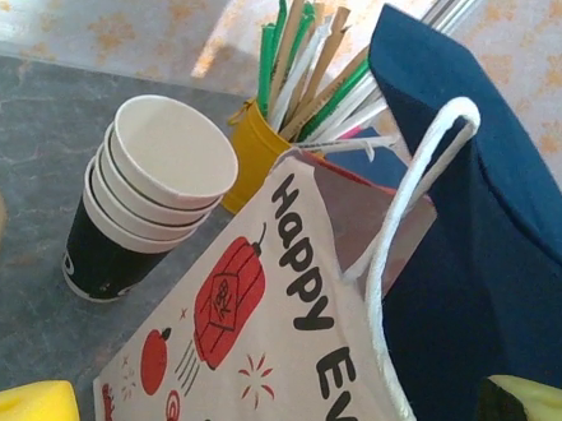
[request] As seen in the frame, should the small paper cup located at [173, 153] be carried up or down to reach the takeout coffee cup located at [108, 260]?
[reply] down
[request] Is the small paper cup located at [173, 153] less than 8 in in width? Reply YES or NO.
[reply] YES
